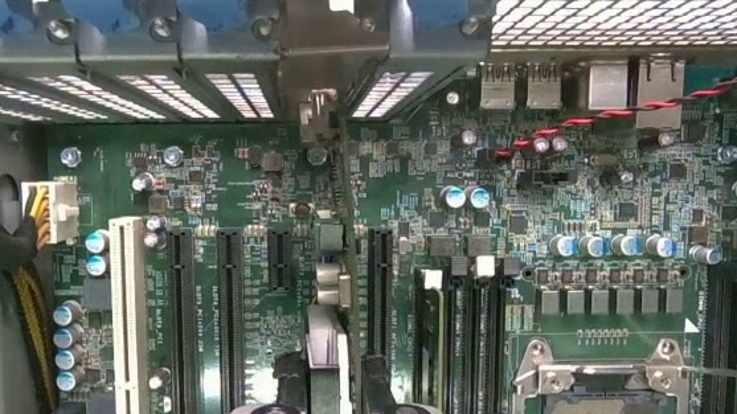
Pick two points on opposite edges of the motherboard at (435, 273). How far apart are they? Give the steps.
Real size ≈ 27.5 cm
Endpoints: (55, 249), (706, 291)
Apparent size = sqrt((706 - 55)^2 + (291 - 249)^2) = 652 px
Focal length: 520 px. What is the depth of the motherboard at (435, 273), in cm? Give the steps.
Distance from the camera = focal length * real size / apparent size = 520 * 27.5 / 652 = 21.9 cm
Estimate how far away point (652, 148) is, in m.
0.210
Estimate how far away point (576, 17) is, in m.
0.141
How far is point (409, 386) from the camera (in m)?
0.218
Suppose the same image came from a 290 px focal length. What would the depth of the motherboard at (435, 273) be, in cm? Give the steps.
Distance from the camera = focal length * real size / apparent size = 290 * 27.5 / 652 = 12.2 cm
